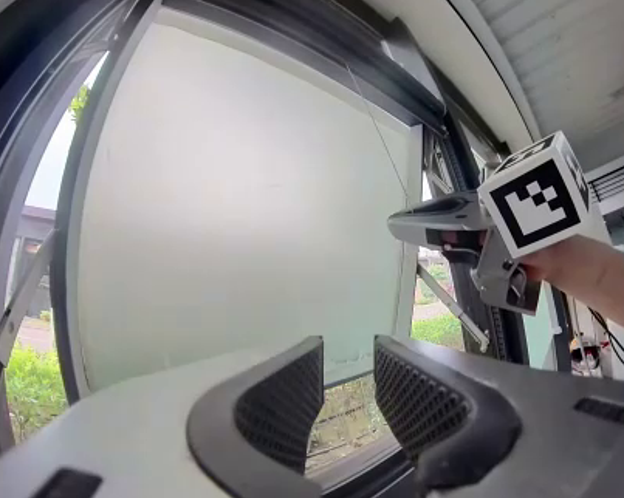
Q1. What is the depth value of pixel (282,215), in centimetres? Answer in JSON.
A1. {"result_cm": 48.7}

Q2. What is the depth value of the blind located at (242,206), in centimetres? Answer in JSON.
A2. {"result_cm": 44.3}

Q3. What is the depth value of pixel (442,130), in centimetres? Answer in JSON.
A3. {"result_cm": 60.8}

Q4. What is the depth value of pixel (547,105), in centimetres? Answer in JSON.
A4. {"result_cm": 138.8}

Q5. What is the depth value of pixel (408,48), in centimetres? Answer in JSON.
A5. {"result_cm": 75.8}

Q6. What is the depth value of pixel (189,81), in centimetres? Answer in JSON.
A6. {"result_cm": 36.0}

